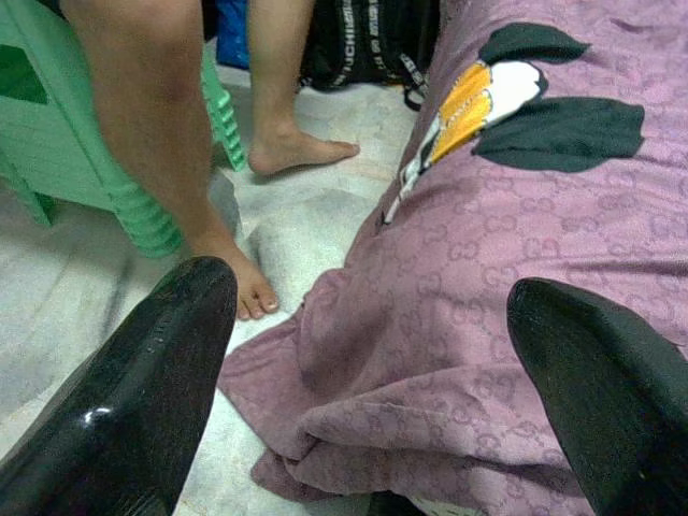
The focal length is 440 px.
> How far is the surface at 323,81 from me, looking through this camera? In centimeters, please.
Approximately 115.0 centimeters.
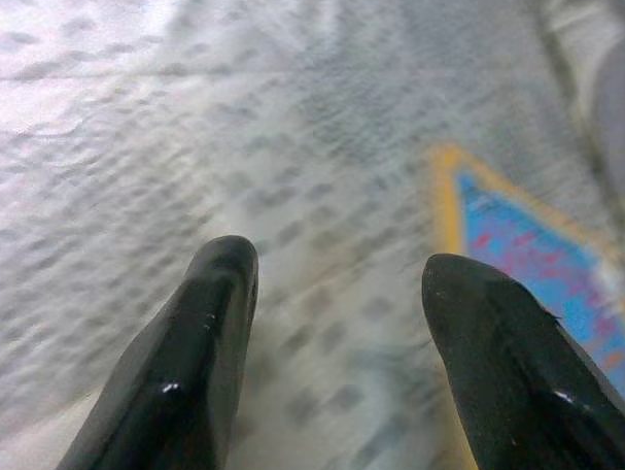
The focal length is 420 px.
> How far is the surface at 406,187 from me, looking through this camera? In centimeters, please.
Approximately 18.7 centimeters.
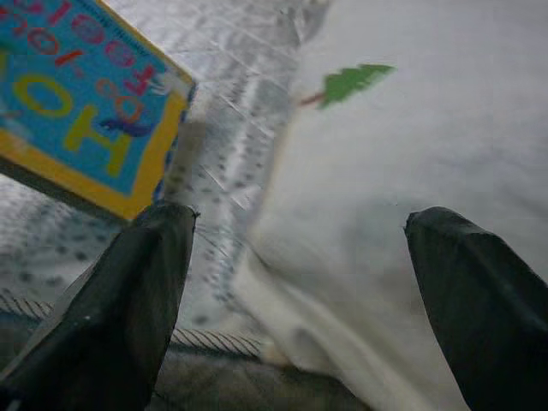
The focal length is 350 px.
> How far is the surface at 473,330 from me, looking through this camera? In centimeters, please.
Approximately 7.1 centimeters.
